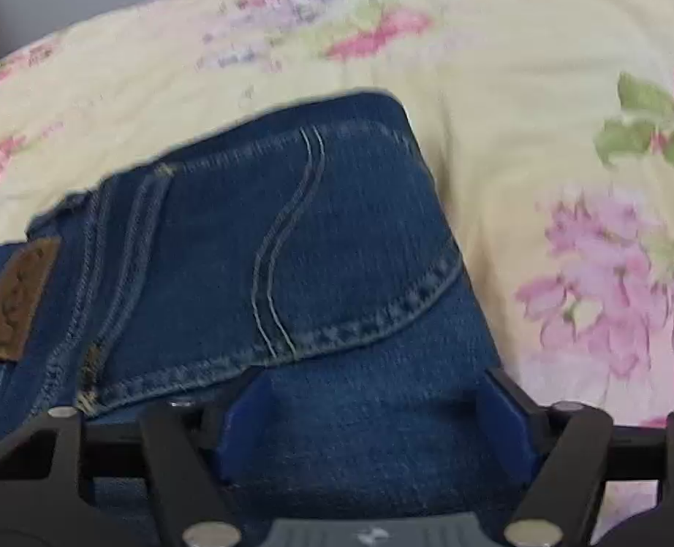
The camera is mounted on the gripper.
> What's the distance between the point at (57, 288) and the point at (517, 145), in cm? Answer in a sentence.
Measured point to point, the point at (57, 288) and the point at (517, 145) are 25 cm apart.
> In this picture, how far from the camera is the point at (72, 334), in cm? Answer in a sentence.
From where the picture was taken, the point at (72, 334) is about 22 cm away.
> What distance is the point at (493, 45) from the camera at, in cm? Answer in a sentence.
In camera coordinates, the point at (493, 45) has a depth of 38 cm.
